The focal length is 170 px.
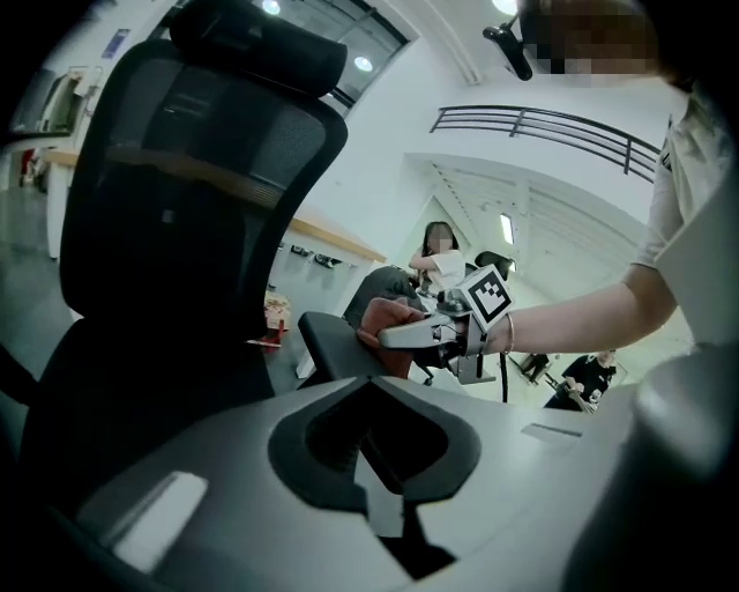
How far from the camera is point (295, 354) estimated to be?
0.984 meters

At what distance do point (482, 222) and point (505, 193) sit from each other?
6.589 ft

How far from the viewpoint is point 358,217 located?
2941mm

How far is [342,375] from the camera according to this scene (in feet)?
0.606

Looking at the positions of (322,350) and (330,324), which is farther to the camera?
(330,324)

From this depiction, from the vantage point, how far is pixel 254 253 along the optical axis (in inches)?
11.40

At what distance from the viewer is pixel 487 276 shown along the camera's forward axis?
0.686 feet

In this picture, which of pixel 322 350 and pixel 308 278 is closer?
pixel 322 350

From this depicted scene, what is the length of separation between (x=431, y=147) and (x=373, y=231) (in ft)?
5.897

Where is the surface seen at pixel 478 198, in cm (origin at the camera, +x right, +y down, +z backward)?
(229.2, -201.9, -305.8)

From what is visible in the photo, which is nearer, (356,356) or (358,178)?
(356,356)

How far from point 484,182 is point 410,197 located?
142.8cm

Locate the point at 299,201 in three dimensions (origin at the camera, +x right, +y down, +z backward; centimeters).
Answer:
(-13.5, -17.9, -30.3)

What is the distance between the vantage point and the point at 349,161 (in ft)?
7.499

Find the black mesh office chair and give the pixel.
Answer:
[173, 197]

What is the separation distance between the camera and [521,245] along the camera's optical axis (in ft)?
11.329

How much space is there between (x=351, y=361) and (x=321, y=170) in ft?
1.143

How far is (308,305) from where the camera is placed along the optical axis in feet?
4.940
